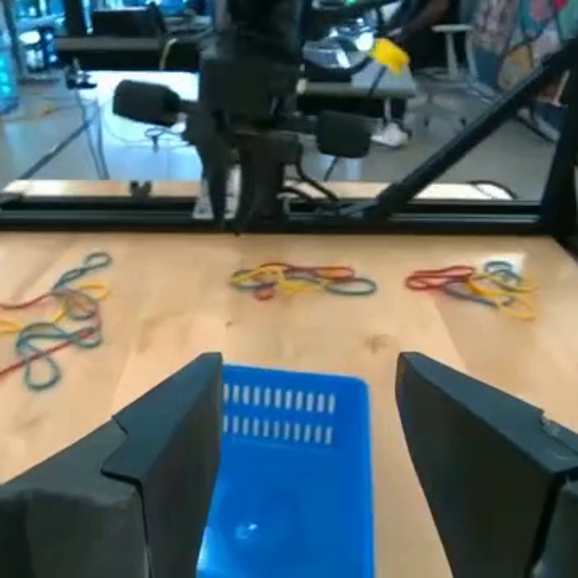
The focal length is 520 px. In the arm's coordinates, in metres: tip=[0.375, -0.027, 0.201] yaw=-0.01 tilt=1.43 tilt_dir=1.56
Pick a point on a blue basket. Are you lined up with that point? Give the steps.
Blue basket: at (289, 524)
Going straight down, the gripper lands: below the picture
Error right in the picture ≈ 0.005 m
Error up in the picture ≈ 0.118 m
Picture right, in the arm's axes = (cos(yaw), sin(yaw)) = (cos(-0.01), sin(-0.01)) = (1.000, -0.010)
Picture up, in the arm's axes = (-sin(yaw), cos(yaw)) = (0.010, 1.000)
Move = error right × picture right + error up × picture up = 0.005 × (1.000, -0.010) + 0.118 × (0.010, 1.000) = (0.006, 0.118) m
New position = tip + move = (0.375, -0.027) + (0.006, 0.118) = (0.381, 0.091) m
Distance to move = √(0.006² + 0.118²) = 0.118 m
Lined up (within 0.02 m)? 0.118 ≥ 0.02, so no
